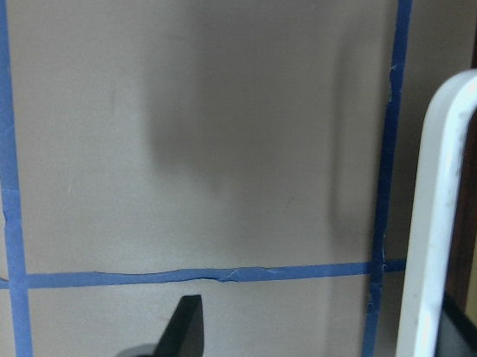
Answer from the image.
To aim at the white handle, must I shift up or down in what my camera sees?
Up
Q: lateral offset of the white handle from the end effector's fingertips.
Right: 5.8 centimeters
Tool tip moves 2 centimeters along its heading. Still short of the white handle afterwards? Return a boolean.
False
